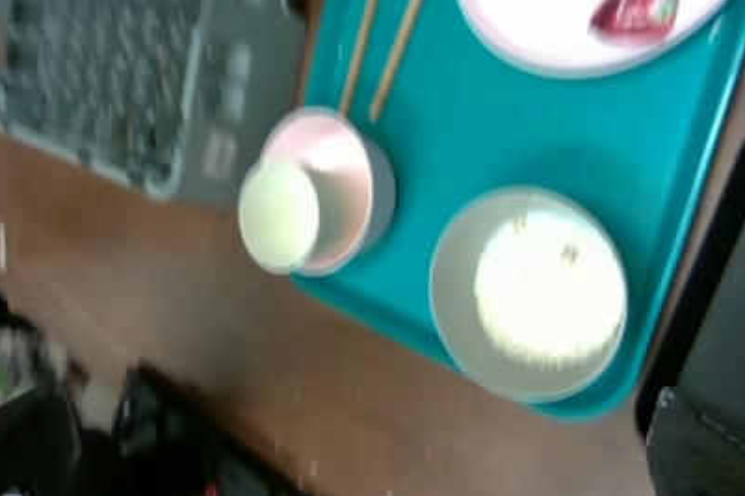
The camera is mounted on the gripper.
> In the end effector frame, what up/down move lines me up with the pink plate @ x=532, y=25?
up by 1.2 cm
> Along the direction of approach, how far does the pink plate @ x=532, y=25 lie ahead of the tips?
roughly 32.7 cm
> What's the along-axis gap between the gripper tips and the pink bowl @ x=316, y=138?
roughly 36.1 cm
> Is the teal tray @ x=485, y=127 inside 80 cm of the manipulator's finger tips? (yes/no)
yes
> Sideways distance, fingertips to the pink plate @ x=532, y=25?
right by 10.9 cm
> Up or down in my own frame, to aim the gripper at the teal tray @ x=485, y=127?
down
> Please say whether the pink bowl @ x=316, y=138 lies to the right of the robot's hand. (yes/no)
no
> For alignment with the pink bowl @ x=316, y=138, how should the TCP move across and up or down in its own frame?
left by 3.4 cm and down by 7.7 cm
